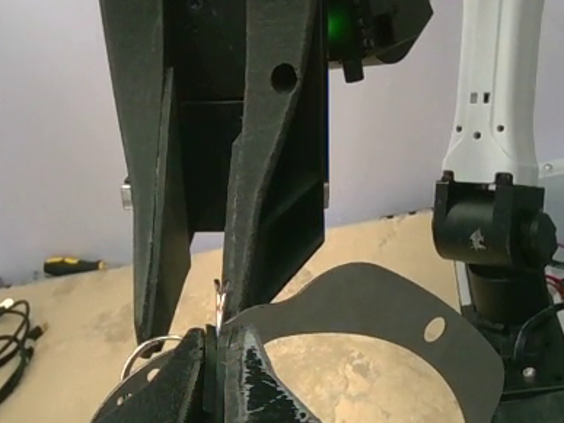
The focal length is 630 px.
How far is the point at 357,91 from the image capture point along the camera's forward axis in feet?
2.63

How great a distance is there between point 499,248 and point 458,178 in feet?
0.21

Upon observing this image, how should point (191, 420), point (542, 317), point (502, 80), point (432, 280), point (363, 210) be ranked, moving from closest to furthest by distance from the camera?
point (191, 420) < point (502, 80) < point (542, 317) < point (432, 280) < point (363, 210)

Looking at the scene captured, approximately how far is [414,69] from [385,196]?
177mm

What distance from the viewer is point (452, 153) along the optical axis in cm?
51.8

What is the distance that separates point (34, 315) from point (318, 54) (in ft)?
2.59

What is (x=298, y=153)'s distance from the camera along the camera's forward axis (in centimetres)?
21.0

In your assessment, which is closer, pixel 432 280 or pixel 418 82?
pixel 432 280

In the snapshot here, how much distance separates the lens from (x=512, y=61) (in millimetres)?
486

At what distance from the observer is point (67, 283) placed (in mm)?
931

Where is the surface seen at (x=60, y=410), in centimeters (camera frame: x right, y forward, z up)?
(-24.0, 66.2, -21.5)

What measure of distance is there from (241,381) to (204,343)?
0.02m

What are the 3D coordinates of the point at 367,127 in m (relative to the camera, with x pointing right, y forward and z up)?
(0.110, 0.822, 0.108)

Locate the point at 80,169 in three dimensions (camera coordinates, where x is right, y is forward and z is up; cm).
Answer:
(-29.9, 92.3, 6.1)

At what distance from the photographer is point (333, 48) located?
0.33 meters

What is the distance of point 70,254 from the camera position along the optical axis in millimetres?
1006

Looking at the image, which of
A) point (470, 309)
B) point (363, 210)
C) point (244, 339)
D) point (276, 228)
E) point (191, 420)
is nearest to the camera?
point (191, 420)

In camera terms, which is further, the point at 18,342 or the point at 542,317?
the point at 18,342

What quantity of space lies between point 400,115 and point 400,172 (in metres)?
0.08

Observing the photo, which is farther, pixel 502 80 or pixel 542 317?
pixel 542 317

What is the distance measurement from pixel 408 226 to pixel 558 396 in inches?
12.89

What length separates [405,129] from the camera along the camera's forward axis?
81.6 centimetres

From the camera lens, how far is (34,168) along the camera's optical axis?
93.4cm
